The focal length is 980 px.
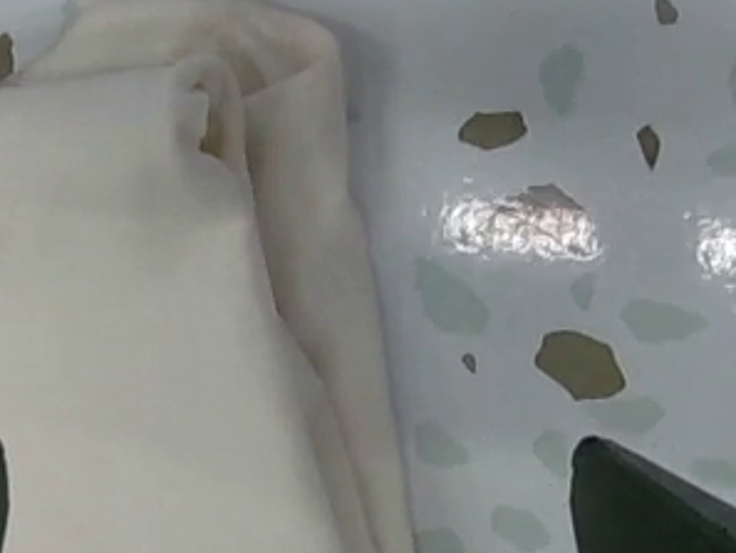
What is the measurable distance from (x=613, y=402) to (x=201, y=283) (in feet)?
0.327

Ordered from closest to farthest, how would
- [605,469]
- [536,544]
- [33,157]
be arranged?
[605,469]
[33,157]
[536,544]

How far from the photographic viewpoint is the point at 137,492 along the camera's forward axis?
0.230 metres

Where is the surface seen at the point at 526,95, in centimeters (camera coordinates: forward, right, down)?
(20.6, 3.2, -3.7)

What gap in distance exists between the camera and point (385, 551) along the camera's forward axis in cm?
25.6

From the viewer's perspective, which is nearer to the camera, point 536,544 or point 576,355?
point 576,355

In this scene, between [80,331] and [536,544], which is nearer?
[80,331]

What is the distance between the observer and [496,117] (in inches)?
8.23

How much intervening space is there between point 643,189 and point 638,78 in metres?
0.023

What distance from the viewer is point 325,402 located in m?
0.228

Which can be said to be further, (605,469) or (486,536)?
(486,536)

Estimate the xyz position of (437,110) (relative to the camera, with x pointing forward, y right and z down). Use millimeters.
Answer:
(211, 14, -35)

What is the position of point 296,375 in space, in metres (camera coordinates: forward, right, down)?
(0.212, -0.016, 0.022)

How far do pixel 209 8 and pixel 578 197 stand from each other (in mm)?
88

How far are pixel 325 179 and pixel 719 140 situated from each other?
0.264ft

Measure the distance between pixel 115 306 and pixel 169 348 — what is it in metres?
0.015

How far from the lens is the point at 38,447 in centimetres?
23.4

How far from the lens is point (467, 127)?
0.211 m

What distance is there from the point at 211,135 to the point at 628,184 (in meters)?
0.087

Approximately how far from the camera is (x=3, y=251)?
0.206 m

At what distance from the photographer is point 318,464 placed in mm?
222

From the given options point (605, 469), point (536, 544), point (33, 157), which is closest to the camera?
point (605, 469)

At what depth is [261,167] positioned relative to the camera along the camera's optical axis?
0.208m
